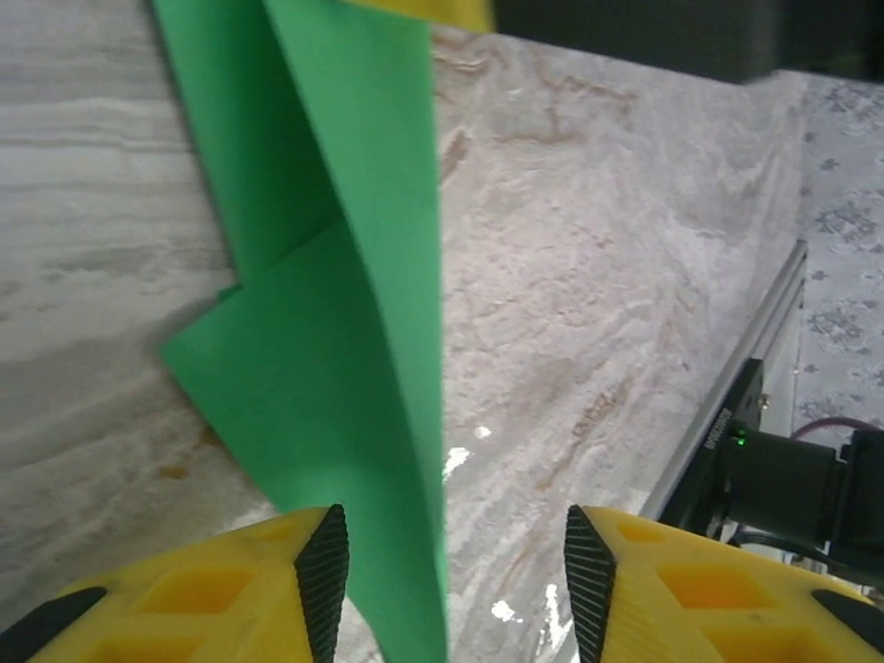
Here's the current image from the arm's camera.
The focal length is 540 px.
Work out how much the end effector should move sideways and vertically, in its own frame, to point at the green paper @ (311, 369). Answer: Left: 1.1 in, then up: 0.9 in.
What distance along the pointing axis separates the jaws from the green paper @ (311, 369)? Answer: 0.7 in.
